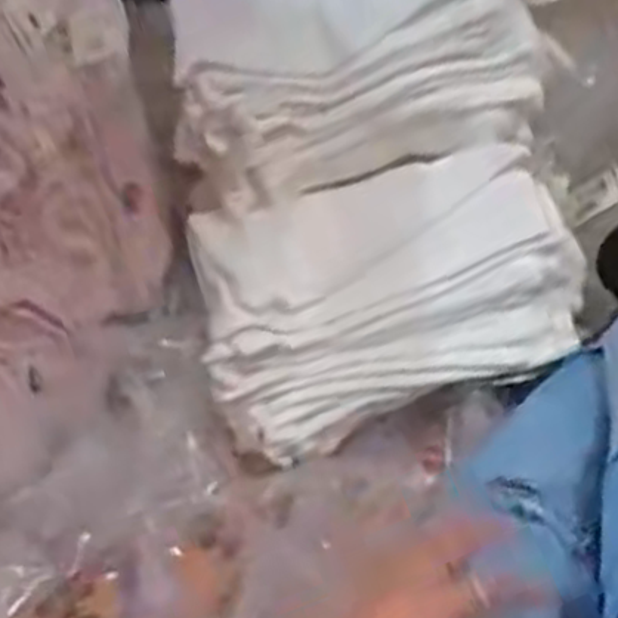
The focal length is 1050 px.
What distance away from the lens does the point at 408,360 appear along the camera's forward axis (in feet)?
2.238

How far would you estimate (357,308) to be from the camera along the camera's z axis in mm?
686

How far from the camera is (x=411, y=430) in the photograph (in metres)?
0.682

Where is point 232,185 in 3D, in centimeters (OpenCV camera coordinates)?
(-5.3, -8.7, 75.5)

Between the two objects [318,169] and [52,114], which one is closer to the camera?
[52,114]

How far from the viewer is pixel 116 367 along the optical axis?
71.9 centimetres

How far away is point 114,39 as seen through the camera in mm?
708

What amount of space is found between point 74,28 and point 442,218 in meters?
0.257

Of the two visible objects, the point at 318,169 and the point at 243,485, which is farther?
the point at 318,169

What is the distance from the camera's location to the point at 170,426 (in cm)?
70.2

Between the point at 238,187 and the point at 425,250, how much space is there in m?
0.147

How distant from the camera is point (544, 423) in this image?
597 mm

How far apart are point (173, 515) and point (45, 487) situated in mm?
82

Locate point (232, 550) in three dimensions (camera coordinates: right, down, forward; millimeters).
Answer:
(-47, 151, 651)

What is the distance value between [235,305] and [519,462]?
215mm

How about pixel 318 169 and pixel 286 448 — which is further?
pixel 318 169

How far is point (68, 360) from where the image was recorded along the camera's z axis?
69.9cm

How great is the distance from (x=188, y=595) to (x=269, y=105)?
1.086ft

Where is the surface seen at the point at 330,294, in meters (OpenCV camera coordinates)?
(0.015, -0.009, 0.693)

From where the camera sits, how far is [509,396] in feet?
2.253

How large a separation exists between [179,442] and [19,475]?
0.331ft
